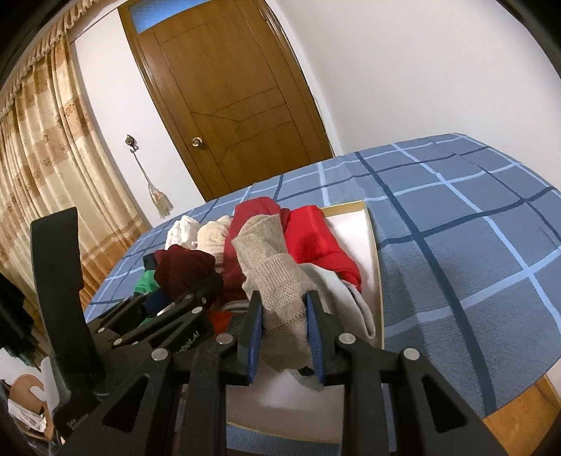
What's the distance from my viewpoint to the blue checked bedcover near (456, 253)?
17.2 cm
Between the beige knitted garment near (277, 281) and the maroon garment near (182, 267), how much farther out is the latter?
5.3 cm
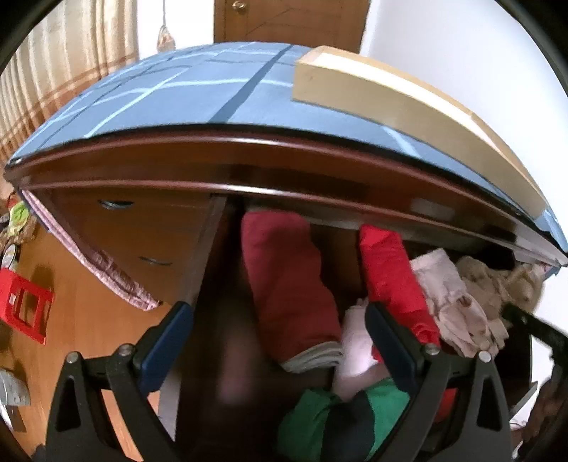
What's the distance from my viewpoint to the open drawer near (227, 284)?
21.0 cm
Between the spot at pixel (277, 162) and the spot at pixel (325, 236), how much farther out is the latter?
14.3 cm
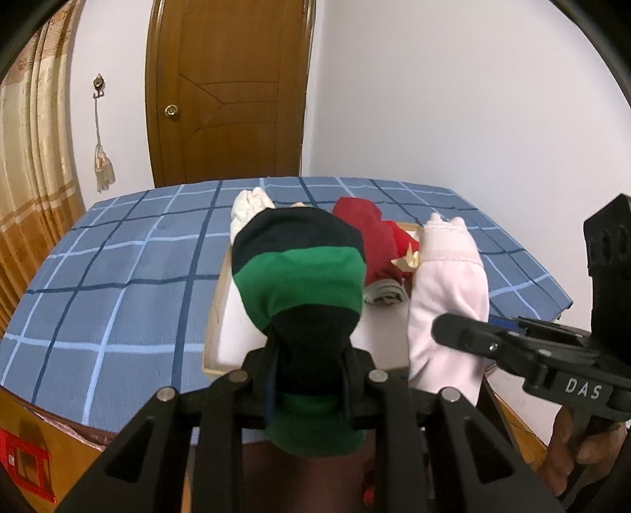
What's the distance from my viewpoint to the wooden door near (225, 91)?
93.5 cm
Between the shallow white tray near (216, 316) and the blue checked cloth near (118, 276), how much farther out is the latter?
4.5 cm
